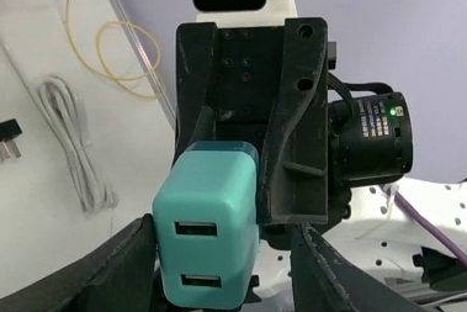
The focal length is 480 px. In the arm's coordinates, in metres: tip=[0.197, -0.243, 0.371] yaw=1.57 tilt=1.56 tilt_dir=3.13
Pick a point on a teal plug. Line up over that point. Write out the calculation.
Teal plug: pixel (203, 204)
Spot straight below the gripper: (223, 230)
Offset right in the picture ~ -0.017 m
Offset up in the picture ~ -0.002 m
Picture right, in the arm's axes = (cos(yaw), sin(yaw)) = (cos(1.57), sin(1.57)) = (0.001, 1.000)
Picture up, in the arm's axes = (-sin(yaw), cos(yaw)) = (-1.000, 0.001)
Move = offset right * picture right + offset up * picture up = -0.017 * (0.001, 1.000) + (-0.002) * (-1.000, 0.001) = (0.002, -0.017) m
Target = tip + move = (0.197, -0.243) + (0.002, -0.017) = (0.199, -0.260) m
Distance to move = sqrt(0.002**2 + (-0.017)**2) = 0.017 m
Lined up already (within 0.02 m)? 0.017 < 0.02, so yes
